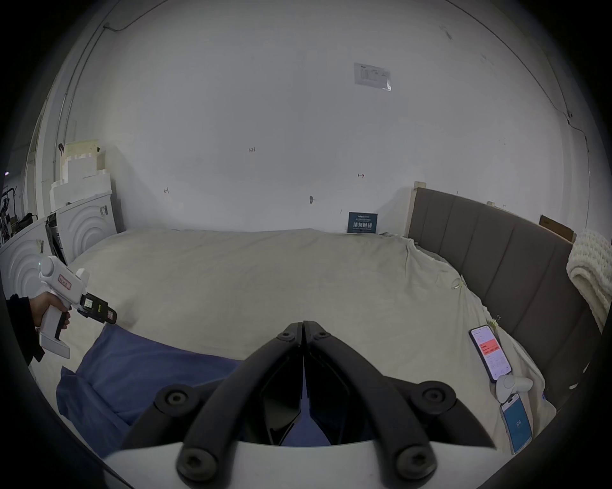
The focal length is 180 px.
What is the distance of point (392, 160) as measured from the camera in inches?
35.17

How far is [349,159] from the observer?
0.905 meters

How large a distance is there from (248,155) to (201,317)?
0.855 metres

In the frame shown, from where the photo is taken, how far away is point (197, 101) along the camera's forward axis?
74.1 centimetres

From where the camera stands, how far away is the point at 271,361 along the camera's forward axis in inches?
2.58

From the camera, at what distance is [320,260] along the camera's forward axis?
671 mm

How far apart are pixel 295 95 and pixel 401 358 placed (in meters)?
1.177

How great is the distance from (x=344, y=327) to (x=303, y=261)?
0.329m

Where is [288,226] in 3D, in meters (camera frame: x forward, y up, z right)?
(1.047, 0.108, -0.102)

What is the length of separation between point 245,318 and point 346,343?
234mm

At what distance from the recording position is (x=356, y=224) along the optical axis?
1040 mm

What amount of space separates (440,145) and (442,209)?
0.577 metres

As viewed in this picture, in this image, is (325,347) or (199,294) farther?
(199,294)

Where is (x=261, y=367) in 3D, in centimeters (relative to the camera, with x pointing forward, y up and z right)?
(6.1, -4.9, -1.8)

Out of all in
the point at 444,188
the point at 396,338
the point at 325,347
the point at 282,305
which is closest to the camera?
the point at 325,347

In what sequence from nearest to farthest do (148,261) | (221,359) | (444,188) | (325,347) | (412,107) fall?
(325,347) < (221,359) < (148,261) < (412,107) < (444,188)

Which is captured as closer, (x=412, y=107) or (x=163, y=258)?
(x=163, y=258)

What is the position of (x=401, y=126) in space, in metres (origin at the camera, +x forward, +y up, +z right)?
(0.810, 0.686, 0.549)

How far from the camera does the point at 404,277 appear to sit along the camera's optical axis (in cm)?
54.8

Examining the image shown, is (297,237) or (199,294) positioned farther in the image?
(297,237)

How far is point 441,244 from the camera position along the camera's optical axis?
626 mm

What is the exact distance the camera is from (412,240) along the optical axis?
0.775m

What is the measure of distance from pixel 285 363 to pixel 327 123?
1.045 meters
